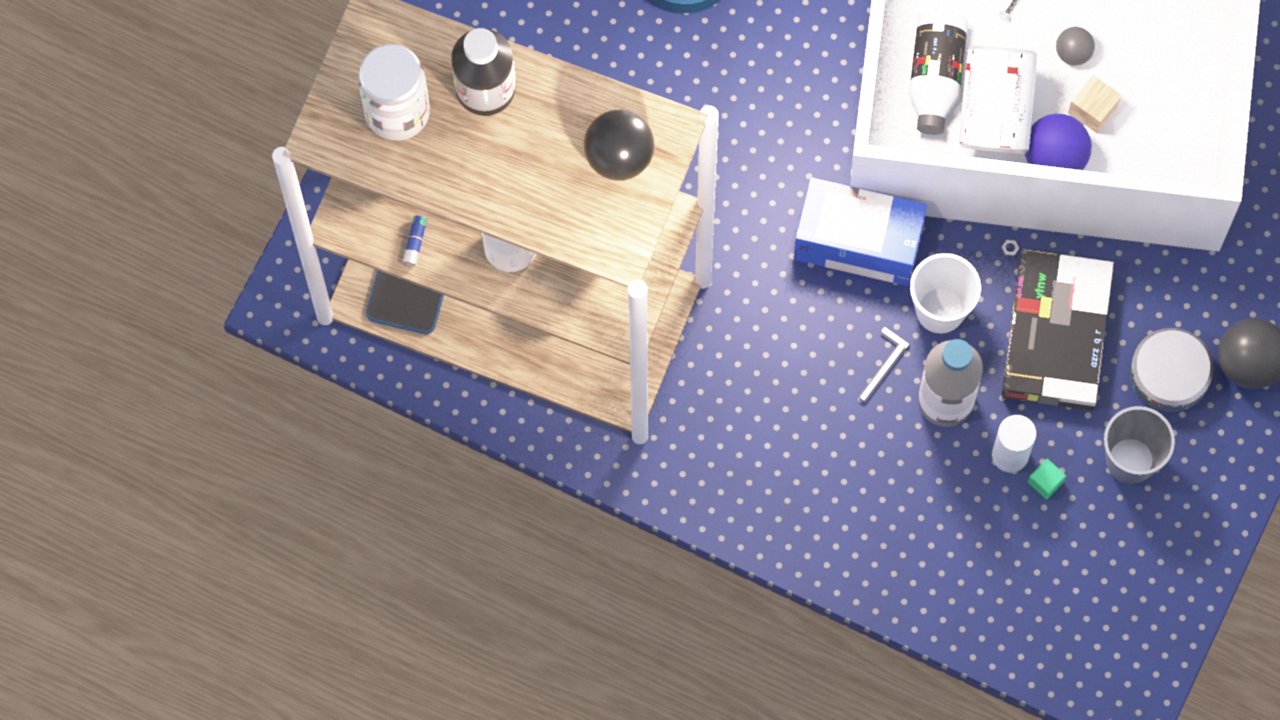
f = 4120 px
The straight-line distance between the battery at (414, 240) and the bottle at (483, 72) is 0.35 meters.
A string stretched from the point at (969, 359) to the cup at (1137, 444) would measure 0.26 meters.
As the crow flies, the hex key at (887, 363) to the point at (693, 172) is 0.30 meters.
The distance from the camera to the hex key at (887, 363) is 4.36 meters.
